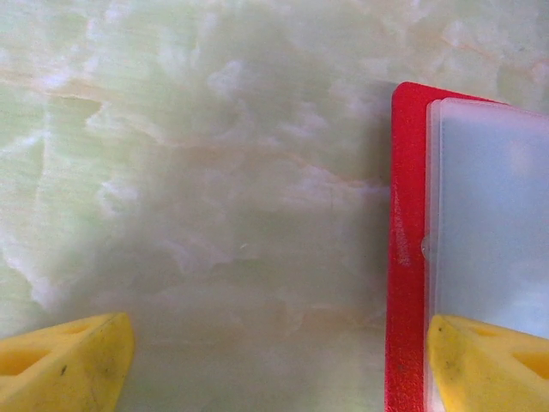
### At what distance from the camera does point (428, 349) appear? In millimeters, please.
I'd estimate 102 mm.

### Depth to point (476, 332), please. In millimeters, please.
Depth: 78 mm.

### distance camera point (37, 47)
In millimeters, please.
Close to 107 mm.

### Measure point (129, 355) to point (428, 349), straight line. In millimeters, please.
Somewhere around 88 mm.

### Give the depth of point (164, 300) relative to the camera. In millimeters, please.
99 mm.

